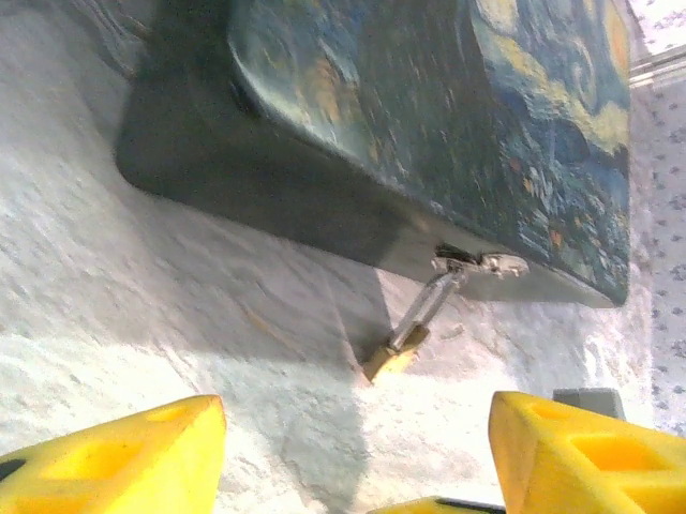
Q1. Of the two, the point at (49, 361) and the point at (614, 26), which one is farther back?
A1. The point at (614, 26)

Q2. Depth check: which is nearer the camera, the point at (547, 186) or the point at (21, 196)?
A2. The point at (21, 196)

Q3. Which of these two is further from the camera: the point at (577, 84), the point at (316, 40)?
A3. The point at (577, 84)

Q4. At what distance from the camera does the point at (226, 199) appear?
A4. Roughly 13.8 cm

